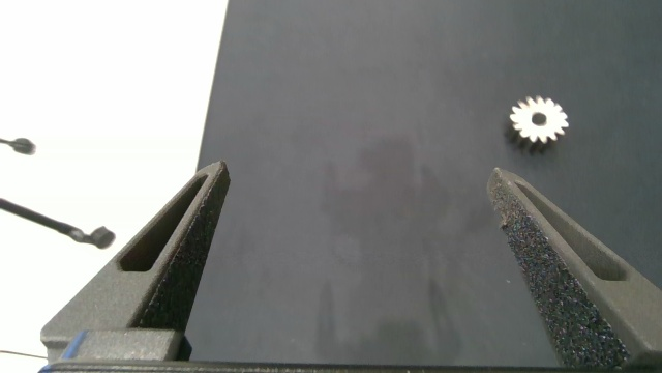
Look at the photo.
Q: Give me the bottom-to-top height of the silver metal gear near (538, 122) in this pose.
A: 3.0 cm
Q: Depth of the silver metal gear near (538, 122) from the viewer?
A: 34.2 cm
